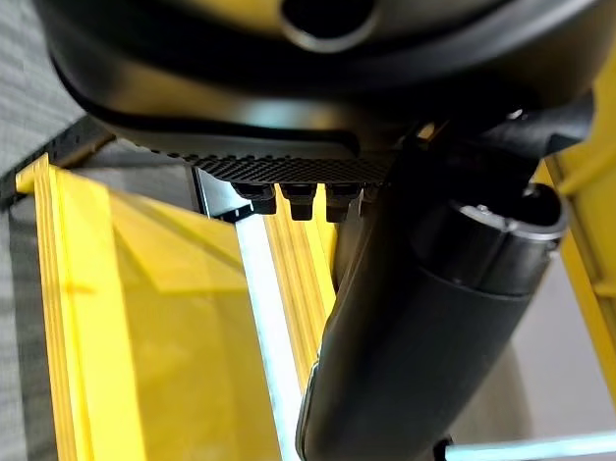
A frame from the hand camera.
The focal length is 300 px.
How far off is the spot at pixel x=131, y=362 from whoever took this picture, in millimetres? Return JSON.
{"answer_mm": 497}

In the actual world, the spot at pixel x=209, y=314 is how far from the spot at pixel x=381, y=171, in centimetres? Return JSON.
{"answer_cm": 66.9}

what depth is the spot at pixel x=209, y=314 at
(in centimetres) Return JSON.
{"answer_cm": 66.7}

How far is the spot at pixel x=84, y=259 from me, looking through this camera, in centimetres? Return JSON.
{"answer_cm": 49.3}

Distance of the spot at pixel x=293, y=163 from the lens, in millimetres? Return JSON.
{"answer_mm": 77}

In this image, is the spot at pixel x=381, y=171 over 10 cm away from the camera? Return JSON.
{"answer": false}

